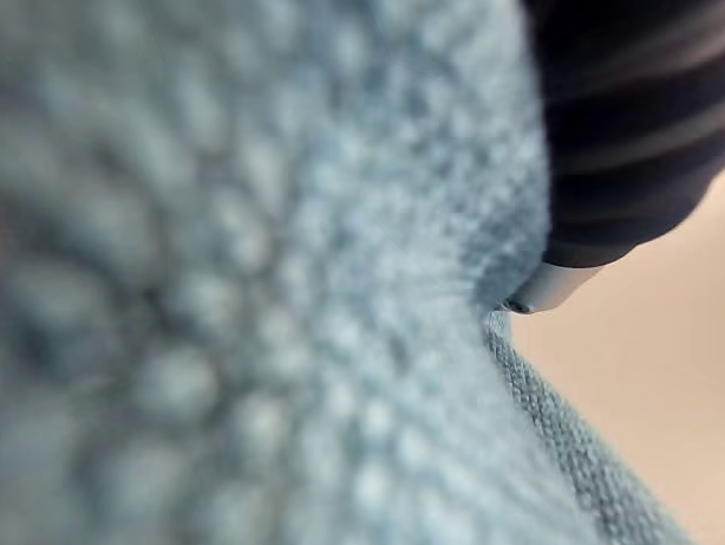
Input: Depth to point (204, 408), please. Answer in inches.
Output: It's roughly 1.0 inches from the lens.
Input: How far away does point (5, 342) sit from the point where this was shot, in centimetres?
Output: Point (5, 342) sits about 2.1 centimetres away.
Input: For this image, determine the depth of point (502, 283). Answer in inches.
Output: The camera is 2.3 inches from point (502, 283).
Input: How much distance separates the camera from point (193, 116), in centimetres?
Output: Point (193, 116) sits about 2.7 centimetres away.
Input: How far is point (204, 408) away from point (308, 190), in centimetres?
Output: Best guess: 1.9 centimetres.
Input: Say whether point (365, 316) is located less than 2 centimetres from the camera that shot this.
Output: No.
